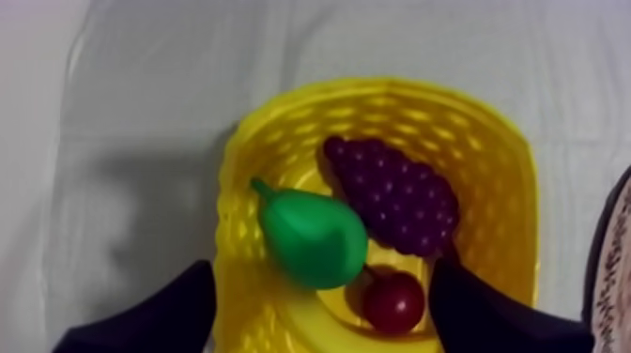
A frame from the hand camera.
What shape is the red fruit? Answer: round
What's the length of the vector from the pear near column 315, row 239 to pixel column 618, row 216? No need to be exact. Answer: 33 centimeters.
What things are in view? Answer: yellow basket, green pear, purple grapes, red fruit, yellow curved object, patterned item at the right edge
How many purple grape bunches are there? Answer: one
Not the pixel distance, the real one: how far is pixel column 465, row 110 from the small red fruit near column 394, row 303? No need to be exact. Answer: 14 centimeters.
